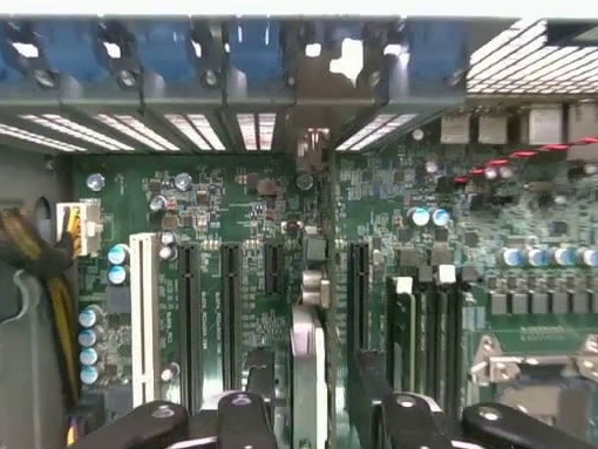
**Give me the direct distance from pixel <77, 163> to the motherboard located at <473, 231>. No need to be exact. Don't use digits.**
nineteen centimetres

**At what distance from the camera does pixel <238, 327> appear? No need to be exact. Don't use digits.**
twenty-two centimetres

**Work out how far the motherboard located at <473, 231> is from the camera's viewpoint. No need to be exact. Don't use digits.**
twenty-three centimetres

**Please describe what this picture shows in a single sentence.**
The picture shows the interior of a computer case with a circuit board, expansion slots and capacitors, with black gripper parts visible along the bottom edge.

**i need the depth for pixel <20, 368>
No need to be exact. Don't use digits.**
eighteen centimetres

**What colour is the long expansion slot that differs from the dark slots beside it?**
The long expansion slot is white.

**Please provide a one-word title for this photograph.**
Electronics

